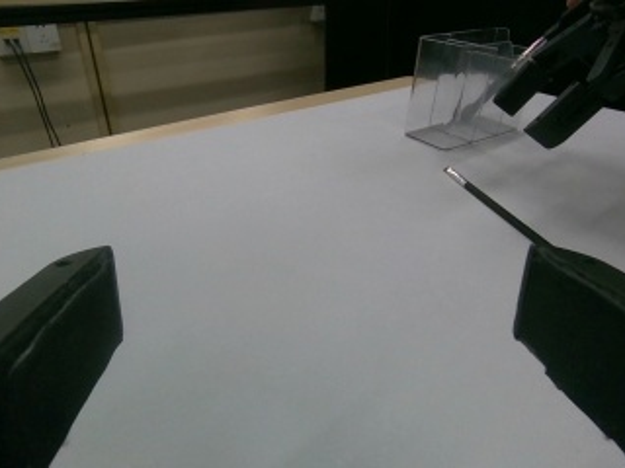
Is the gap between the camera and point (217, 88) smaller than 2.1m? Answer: Yes
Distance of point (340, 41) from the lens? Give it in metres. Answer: 1.443
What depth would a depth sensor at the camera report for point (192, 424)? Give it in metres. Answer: 0.181
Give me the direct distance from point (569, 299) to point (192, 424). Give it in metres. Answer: 0.157
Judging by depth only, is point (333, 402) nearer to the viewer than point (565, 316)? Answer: No
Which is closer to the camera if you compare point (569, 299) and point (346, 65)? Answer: point (569, 299)
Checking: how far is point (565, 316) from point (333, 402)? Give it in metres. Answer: 0.133
